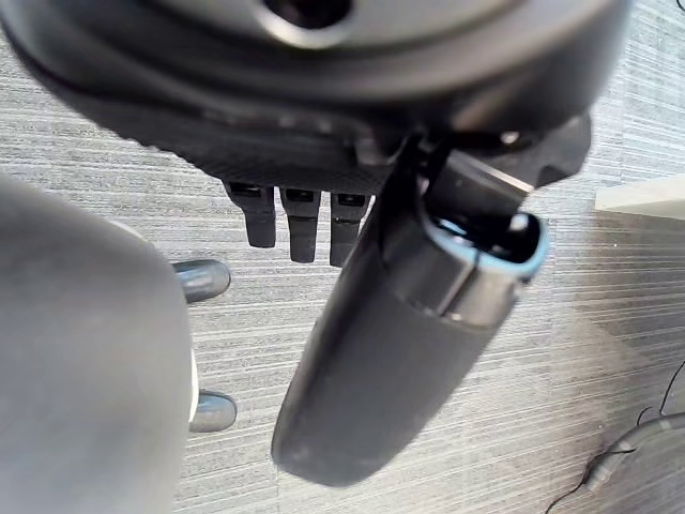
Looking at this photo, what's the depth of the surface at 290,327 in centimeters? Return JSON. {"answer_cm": 62.7}
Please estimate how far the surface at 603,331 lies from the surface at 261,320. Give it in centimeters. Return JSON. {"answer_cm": 93.2}
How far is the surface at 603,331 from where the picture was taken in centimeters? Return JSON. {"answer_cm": 91.6}
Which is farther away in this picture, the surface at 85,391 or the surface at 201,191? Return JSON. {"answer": "surface at 201,191"}
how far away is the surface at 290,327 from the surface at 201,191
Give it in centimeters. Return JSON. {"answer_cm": 29.2}
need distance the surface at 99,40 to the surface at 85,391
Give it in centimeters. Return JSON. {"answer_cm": 16.0}
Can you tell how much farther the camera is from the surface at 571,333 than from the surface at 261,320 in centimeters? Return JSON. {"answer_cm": 26.2}
